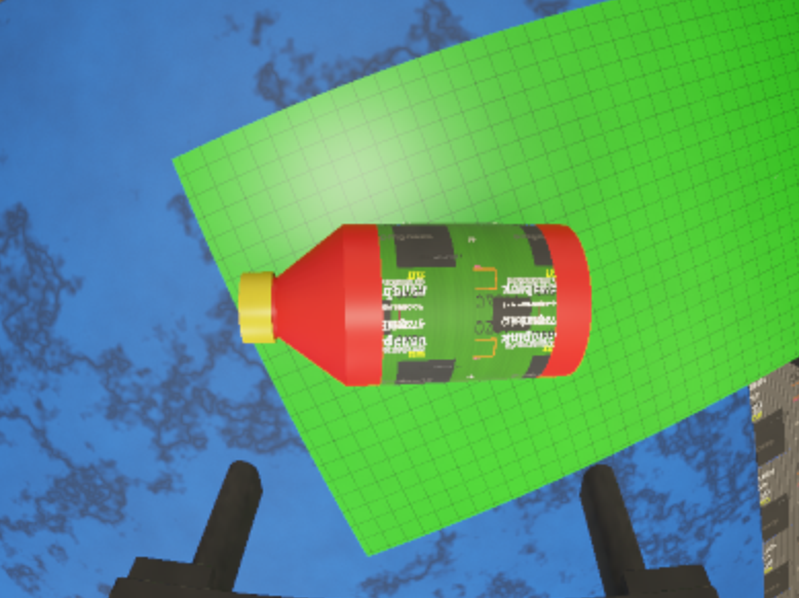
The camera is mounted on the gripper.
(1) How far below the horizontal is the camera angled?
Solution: 74°
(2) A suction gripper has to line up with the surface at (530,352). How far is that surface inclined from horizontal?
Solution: 23°
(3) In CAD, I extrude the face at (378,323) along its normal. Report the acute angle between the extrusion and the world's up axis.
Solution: 3°
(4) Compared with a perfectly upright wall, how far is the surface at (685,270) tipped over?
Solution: 90°
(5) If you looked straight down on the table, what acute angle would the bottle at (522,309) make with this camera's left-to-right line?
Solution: 0°
